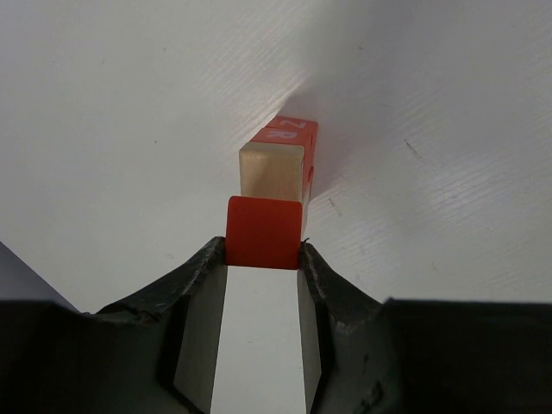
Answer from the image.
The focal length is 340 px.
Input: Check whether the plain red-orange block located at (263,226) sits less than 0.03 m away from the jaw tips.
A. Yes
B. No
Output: A
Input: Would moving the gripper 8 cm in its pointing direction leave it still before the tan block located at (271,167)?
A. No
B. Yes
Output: A
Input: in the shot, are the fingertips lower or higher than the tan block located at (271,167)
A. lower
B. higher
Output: A
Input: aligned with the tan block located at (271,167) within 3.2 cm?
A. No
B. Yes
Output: B
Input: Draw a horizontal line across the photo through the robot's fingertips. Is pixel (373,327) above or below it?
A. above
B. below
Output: B
